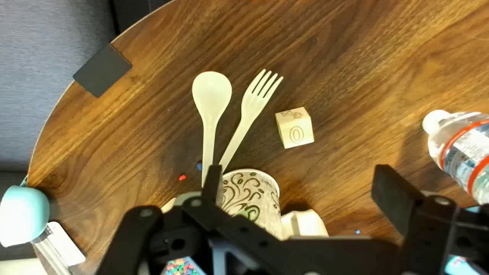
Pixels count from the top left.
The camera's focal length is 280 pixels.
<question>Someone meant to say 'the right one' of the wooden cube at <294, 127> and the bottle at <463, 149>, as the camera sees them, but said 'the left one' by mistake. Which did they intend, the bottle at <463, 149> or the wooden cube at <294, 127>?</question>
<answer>The bottle.</answer>
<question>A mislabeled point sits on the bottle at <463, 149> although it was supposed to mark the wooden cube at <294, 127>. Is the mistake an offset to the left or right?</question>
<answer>Right.</answer>
